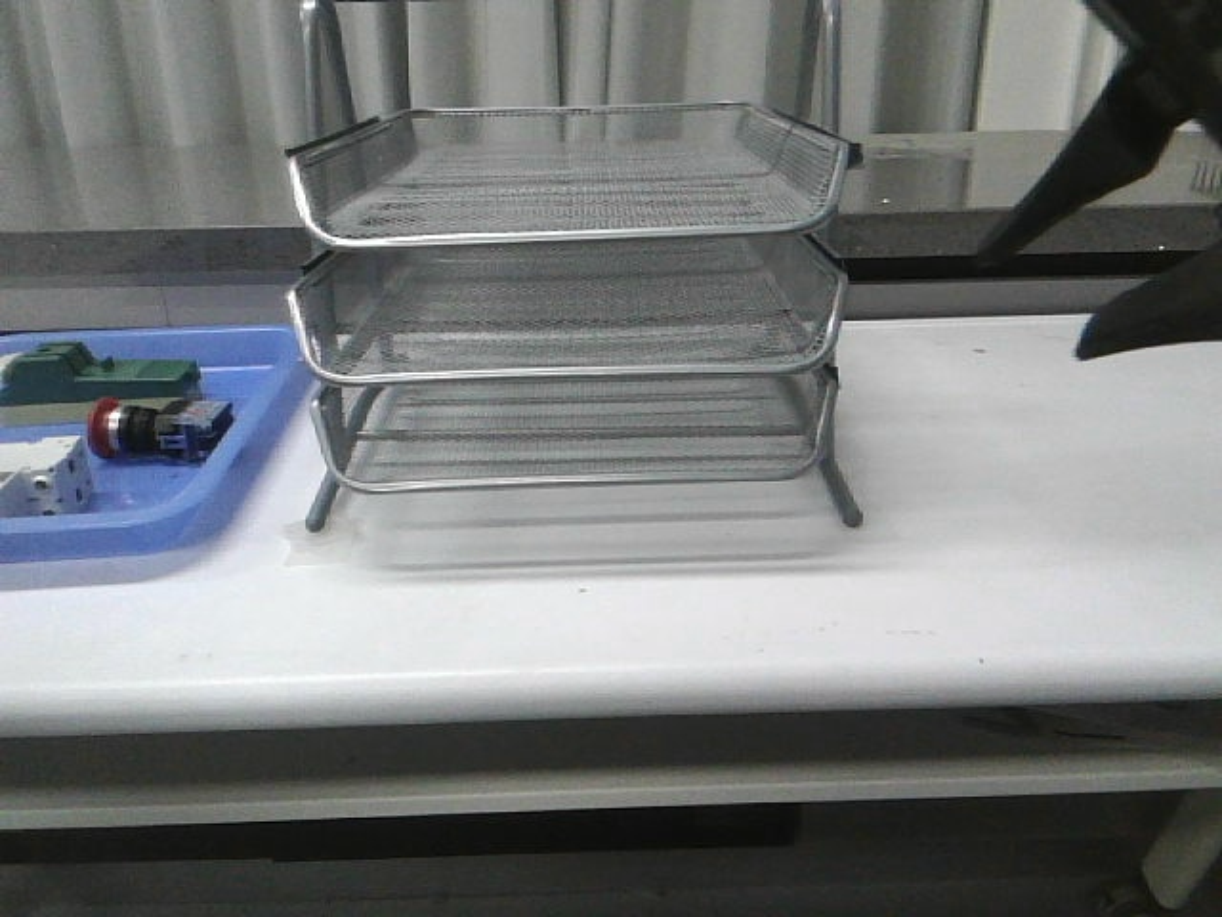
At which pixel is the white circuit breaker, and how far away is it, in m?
(52, 478), 0.492 m
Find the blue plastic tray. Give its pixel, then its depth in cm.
(144, 509), 53.7 cm
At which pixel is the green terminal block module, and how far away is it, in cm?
(60, 386), 62.5 cm
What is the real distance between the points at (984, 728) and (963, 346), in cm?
32.2
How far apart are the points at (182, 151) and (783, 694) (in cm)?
134.5
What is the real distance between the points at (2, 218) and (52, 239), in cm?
78.8
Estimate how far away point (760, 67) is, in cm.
133.6
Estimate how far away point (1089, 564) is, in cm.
45.8
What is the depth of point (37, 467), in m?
0.494
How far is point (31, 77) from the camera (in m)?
1.404
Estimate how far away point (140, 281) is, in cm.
81.5
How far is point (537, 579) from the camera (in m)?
0.458
